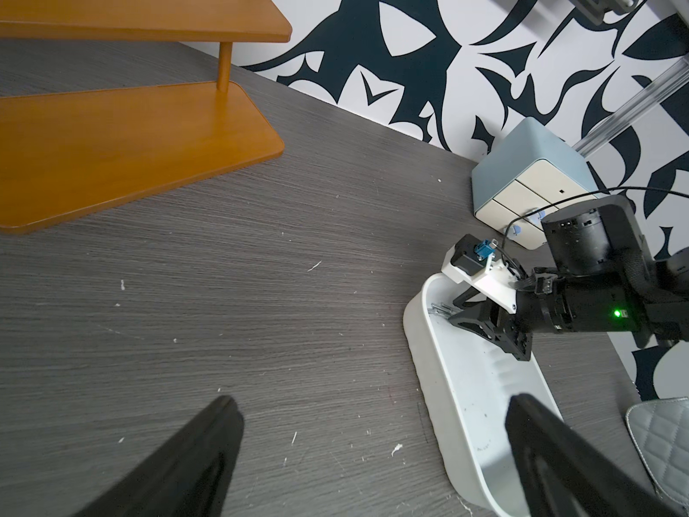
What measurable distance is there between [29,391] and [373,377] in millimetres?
286

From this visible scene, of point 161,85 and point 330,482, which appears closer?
point 330,482

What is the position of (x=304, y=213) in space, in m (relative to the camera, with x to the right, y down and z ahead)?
(-0.053, -0.060, 0.408)

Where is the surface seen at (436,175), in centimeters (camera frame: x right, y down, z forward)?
(19.6, -16.4, 59.4)

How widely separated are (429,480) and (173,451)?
12.90 inches

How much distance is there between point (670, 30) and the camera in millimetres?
522

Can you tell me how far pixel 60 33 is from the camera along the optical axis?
0.666 feet

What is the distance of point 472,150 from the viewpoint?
720 mm

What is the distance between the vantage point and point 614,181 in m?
0.666

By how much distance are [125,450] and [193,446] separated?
0.222 meters

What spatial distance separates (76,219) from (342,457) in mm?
332

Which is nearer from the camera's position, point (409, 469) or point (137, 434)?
point (137, 434)

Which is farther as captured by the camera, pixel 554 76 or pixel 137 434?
pixel 554 76

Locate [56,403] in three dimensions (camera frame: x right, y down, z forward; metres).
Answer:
(-0.211, 0.100, 0.234)

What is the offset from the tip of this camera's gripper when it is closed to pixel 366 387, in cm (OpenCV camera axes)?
(1.8, 8.9, 23.4)

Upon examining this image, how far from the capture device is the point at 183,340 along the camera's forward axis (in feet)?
0.928

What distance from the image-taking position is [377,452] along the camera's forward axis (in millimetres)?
304

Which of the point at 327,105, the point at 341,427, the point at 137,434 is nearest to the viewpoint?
the point at 137,434

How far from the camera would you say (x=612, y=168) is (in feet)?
2.201

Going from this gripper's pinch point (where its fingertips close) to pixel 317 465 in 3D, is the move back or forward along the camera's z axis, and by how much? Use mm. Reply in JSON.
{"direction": "forward", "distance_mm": 182}

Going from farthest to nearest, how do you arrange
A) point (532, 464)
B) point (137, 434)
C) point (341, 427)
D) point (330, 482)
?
1. point (341, 427)
2. point (330, 482)
3. point (137, 434)
4. point (532, 464)

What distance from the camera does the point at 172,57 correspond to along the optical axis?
44.1cm

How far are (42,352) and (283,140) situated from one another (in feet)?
1.141

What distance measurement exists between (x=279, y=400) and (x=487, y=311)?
0.789 ft

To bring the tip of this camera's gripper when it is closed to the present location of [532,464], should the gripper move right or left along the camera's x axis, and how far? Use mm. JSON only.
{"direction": "right", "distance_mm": 46}

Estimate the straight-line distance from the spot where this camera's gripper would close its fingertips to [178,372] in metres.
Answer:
0.236

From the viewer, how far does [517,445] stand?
0.088m
